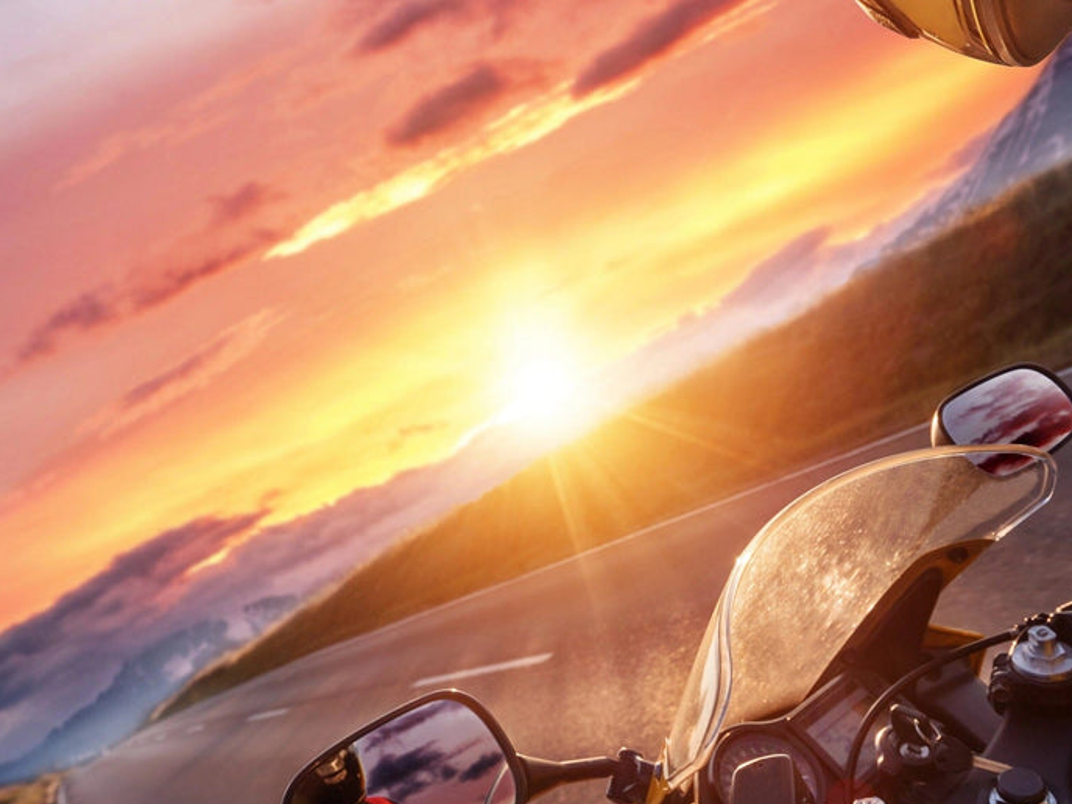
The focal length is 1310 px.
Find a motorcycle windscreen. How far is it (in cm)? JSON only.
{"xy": [842, 577], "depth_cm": 90.8}
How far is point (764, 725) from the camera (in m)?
0.843
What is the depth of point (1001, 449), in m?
0.892
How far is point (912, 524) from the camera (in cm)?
89.2
